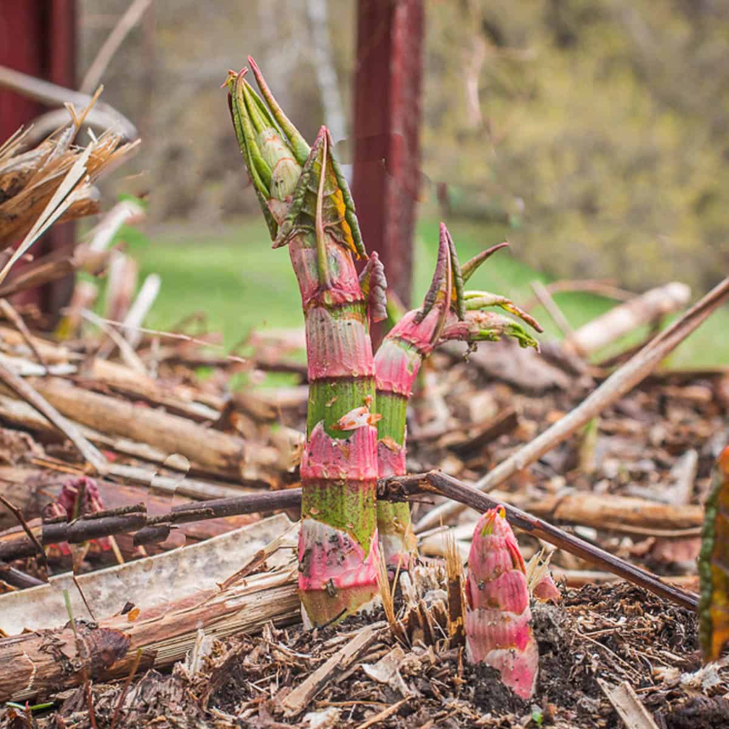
what is distance of the striped stem segment located at x=332, y=351 to the camera
1) 45.9 centimeters
2) 24.0 centimeters
3) 12.5 centimeters
4) 87.8 centimeters

1

what is distance of the small pink sprout to the camera
1) 81.5 centimeters
2) 43.5 centimeters

2

what is distance of the thin stick on ground located at x=537, y=530 to the camera
1) 15.7 centimeters
2) 22.5 centimeters
3) 46.3 centimeters
4) 32.3 centimeters

3

what is distance of the wood chip located at x=331, y=669 to the camera
1) 45.1 centimeters
2) 22.0 centimeters

1

what is distance of point x=424, y=610 to the camera
1) 46.3 centimeters
2) 26.2 centimeters
3) 14.8 centimeters

1

what is distance of point x=656, y=623 to the camera
1) 104.6 centimeters
2) 49.8 centimeters
3) 219.9 centimeters
4) 23.7 centimeters

2

Checking: how far is point x=203, y=612 from my camera right now?
1) 29.6 centimeters
2) 48.9 centimeters
3) 17.9 centimeters

2

